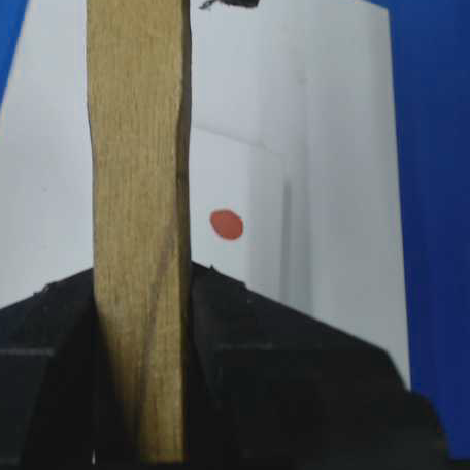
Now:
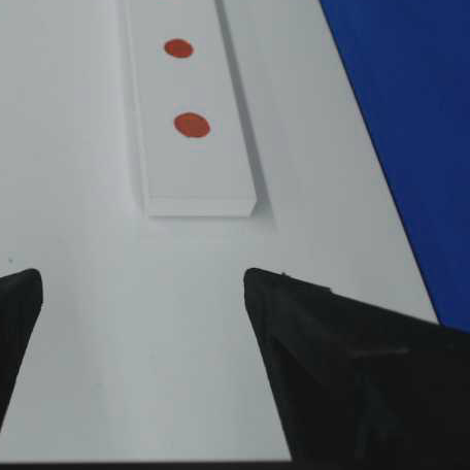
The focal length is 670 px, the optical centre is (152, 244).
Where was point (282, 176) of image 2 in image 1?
out of view
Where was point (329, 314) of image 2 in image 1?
on the gripper
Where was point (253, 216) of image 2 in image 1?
out of view
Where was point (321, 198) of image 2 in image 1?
out of view
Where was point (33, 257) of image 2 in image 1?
out of view
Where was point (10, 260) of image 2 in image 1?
out of view
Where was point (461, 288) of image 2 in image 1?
out of view
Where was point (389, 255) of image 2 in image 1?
out of view
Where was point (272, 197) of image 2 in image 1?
out of view
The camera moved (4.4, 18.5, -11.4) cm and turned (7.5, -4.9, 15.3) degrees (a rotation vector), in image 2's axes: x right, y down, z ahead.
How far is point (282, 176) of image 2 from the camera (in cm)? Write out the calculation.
Same point in image 1: out of view, so can't triangulate
Depth ≈ 37.8 cm
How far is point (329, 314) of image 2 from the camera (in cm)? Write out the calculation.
Same point in image 1: it moves with the camera, so can't triangulate
Depth ≈ 10.8 cm
